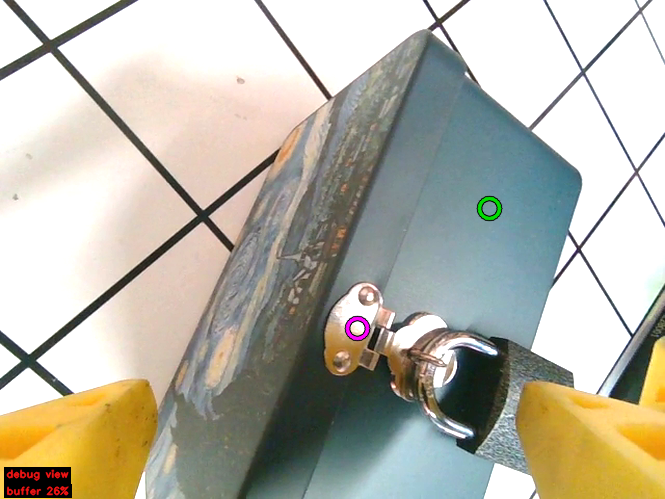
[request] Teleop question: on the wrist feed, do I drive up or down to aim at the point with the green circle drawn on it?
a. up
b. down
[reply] a. up
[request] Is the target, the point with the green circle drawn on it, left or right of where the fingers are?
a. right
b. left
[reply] a. right
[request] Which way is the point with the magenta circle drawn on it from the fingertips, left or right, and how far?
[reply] Right 0.5 centimetres
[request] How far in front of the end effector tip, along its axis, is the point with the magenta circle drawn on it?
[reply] 1.0 centimetres
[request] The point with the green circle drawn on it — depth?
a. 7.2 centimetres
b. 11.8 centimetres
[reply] b. 11.8 centimetres
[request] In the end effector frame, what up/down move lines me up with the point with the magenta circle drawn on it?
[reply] Up 1.3 centimetres
